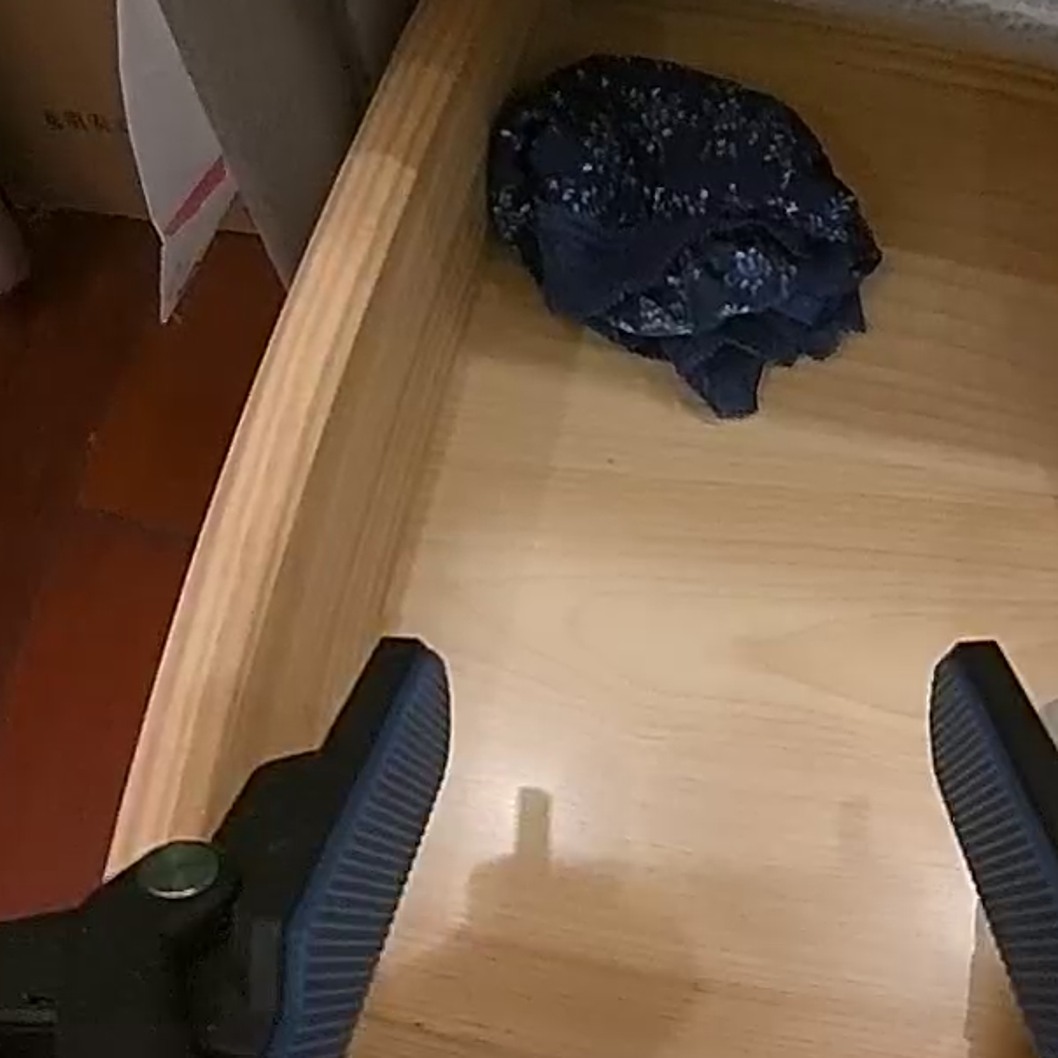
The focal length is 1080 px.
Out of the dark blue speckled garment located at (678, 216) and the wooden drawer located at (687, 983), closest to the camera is the wooden drawer.
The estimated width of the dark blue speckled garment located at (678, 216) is 75 mm.
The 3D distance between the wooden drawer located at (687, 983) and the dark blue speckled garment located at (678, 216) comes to 172 mm.
